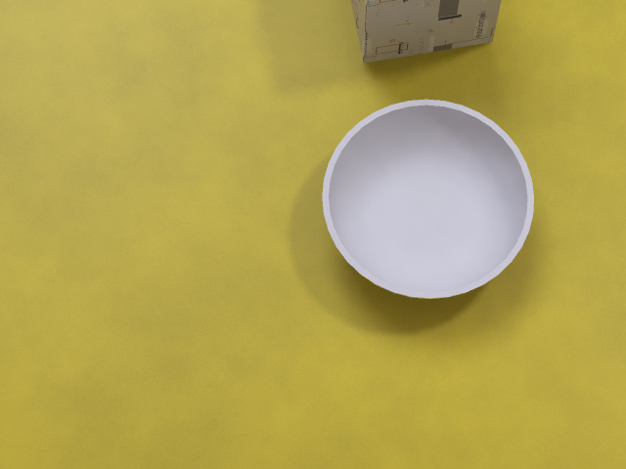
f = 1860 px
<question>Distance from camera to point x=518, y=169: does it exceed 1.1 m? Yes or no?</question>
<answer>No.</answer>
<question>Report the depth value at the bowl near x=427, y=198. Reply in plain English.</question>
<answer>About 0.896 m from the camera.</answer>
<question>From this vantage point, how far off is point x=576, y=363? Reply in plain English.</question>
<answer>Approximately 0.873 m.</answer>
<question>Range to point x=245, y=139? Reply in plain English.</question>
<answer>I'd say 0.910 m.</answer>
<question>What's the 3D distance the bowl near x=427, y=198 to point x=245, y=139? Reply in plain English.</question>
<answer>approx 0.094 m</answer>
